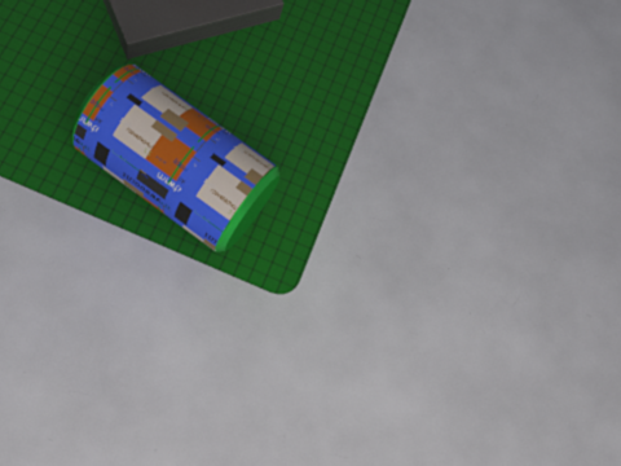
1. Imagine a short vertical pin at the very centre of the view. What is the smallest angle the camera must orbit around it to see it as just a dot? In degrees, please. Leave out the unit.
25
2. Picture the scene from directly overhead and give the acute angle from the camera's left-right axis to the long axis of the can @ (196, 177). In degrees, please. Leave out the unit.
34
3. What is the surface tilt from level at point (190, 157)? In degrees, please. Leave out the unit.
14
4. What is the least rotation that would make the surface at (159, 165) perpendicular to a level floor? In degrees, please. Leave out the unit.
50
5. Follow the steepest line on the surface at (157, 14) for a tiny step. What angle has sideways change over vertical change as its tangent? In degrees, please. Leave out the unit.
90
